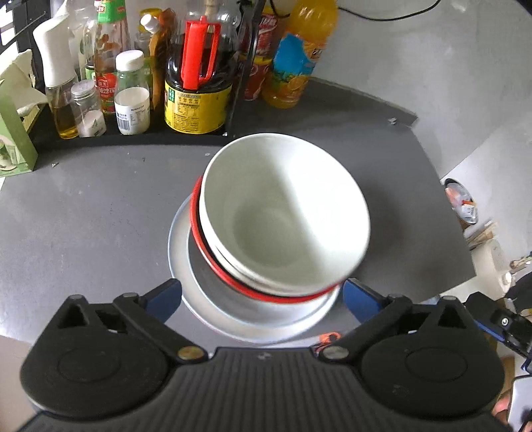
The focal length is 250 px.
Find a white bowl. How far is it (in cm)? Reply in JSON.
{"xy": [283, 212], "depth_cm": 28.5}
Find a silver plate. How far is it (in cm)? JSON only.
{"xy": [239, 317], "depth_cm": 23.8}
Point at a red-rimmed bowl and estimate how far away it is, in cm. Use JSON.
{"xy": [233, 282], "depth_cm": 19.1}
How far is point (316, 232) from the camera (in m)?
0.270
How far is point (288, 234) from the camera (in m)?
0.283
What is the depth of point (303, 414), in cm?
3.9
